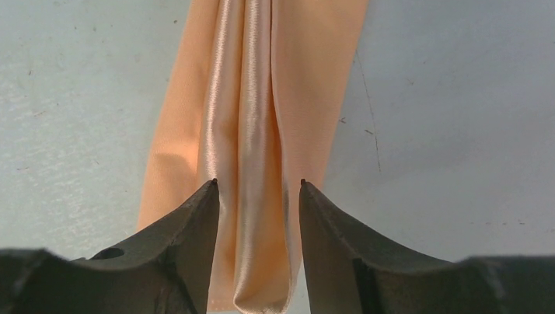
How far is it from the spot at pixel <226, 87> over to the napkin at pixel <319, 71>?
(A) 3.3cm
(B) 12.5cm
(C) 5.2cm
(D) 8.0cm
C
What's the camera depth reading for the spot at pixel <280, 27>?
(A) 23.0cm
(B) 16.2cm
(C) 11.4cm
B
Work out whether the spot at pixel <477, 143> or the napkin at pixel <319, 71> is the more distant one.
(A) the spot at pixel <477, 143>
(B) the napkin at pixel <319, 71>
A
What's the camera depth reading for the spot at pixel <59, 116>?
(A) 8.2cm
(B) 15.9cm
B
How far into the scene is the spot at pixel <226, 87>, counting from the camera?
(A) 22.9cm
(B) 15.8cm
B
I want to know how far the spot at pixel <502, 90> is from the camera.
(A) 201.0cm
(B) 96.1cm
(C) 45.9cm
(D) 21.9cm
D
